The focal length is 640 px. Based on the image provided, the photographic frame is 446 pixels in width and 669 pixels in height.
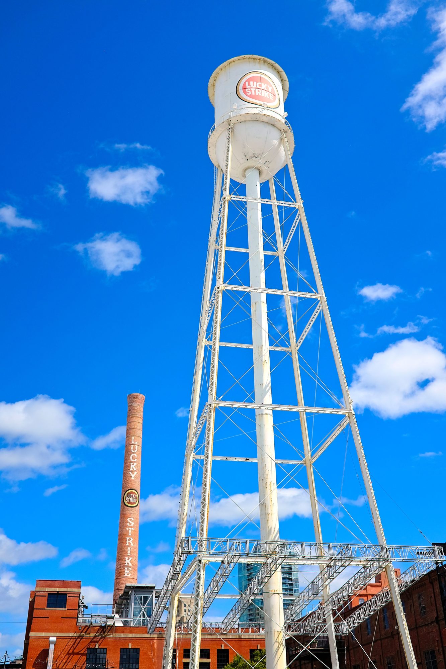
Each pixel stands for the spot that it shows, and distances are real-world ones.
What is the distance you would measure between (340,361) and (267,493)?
5038 mm

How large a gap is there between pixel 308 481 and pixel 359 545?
170 inches

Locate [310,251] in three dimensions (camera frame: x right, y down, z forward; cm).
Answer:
(324, -307, 2369)

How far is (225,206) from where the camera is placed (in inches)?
940

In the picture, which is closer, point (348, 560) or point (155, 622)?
point (348, 560)

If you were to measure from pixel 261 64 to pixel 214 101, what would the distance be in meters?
2.42

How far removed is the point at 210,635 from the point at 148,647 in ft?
14.1

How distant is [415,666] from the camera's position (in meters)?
18.5

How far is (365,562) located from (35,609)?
28.6m

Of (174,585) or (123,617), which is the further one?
(123,617)

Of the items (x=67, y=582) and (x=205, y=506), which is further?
(x=67, y=582)

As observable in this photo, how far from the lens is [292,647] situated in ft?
138

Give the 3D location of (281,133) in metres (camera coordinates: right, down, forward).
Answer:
(2.36, -8.05, 25.73)

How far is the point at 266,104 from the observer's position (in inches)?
1003

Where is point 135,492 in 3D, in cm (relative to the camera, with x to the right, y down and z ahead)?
(-692, 1244, 5053)

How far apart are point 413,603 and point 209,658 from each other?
578 inches

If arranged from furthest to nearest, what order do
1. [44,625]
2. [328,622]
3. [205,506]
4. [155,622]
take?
[44,625], [155,622], [328,622], [205,506]

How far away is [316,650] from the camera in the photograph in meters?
40.4

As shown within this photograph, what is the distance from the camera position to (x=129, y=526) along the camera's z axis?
49375mm

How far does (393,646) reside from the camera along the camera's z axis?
37188 mm

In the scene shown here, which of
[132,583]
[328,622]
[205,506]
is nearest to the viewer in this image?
[205,506]

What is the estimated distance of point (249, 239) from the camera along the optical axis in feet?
81.5

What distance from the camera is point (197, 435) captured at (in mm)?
22344
